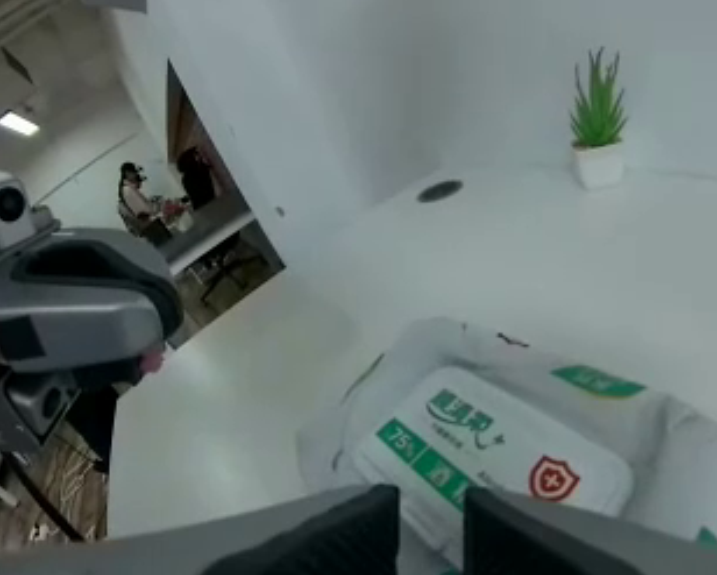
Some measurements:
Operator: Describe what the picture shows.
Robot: A gripper's dark fingers reach toward a white package with green and red printing on a white table, with a small potted plant behind it, a robot arm at the left and people seated in the background.
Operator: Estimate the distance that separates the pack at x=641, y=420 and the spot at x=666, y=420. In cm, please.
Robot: 1.0 centimetres
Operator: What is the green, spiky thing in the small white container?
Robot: A potted plant
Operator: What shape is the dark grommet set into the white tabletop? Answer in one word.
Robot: Round
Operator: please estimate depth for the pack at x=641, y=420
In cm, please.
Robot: 10.0 centimetres
